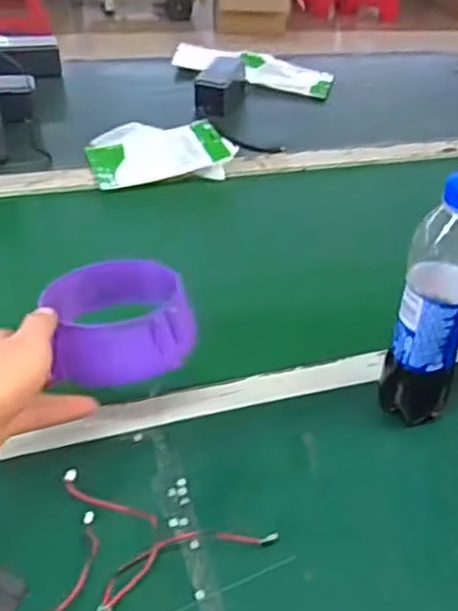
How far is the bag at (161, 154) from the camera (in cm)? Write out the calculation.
Opposite edges: (86, 160), (237, 146)
Physical size ≈ 22.0 cm
Apparent size = √((237 − 86)² + (160 − 146)²) = 152 px
Focal length ≈ 700 px
Depth = focal length × physical size / apparent size = 700 × 22.0 / 152 = 101.3 cm
